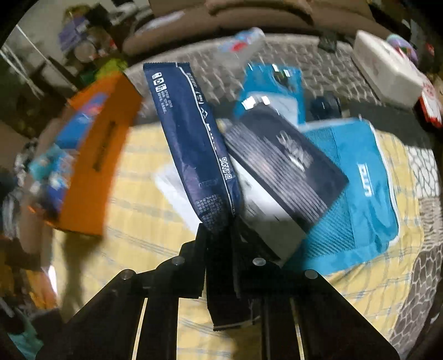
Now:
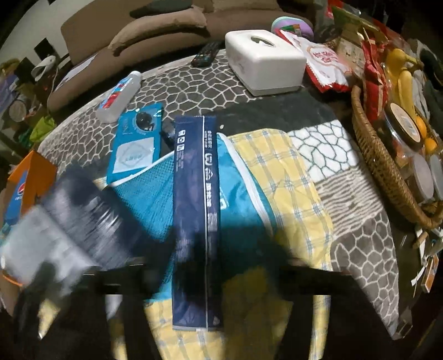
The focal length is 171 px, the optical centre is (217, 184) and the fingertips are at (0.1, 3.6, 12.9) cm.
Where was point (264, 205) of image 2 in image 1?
[396, 204]
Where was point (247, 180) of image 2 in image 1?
[389, 177]
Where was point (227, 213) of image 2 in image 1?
[373, 200]
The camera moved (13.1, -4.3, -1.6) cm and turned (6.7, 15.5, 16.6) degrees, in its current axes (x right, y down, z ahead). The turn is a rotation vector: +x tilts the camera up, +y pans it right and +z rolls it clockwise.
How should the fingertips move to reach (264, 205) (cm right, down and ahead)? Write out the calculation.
In image 1: (396, 204)
Lens distortion: too large to triangulate
Estimated depth: about 19.4 cm
Right of the camera: about 5.6 cm
Down from the camera: about 2.6 cm
Offset = (right, down, depth) - fingertips = (5.6, 2.6, 19.4) - (0.1, 3.6, 12.9) = (5.5, -1.0, 6.5) cm
Between the fingers? no
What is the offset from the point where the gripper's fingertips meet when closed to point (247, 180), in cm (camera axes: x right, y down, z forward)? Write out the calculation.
In image 1: (389, 177)
Lens distortion: too large to triangulate
Estimated depth: about 20.5 cm
Right of the camera = (x - centre x) * depth / focal length = (247 - 217) * 20.5 / 171 = 3.6 cm
Down from the camera = (y - centre y) * depth / focal length = (180 - 184) * 20.5 / 171 = -0.5 cm
Offset = (right, down, depth) - fingertips = (3.6, -0.5, 20.5) - (0.1, 3.6, 12.9) = (3.5, -4.1, 7.6) cm
Between the fingers? no
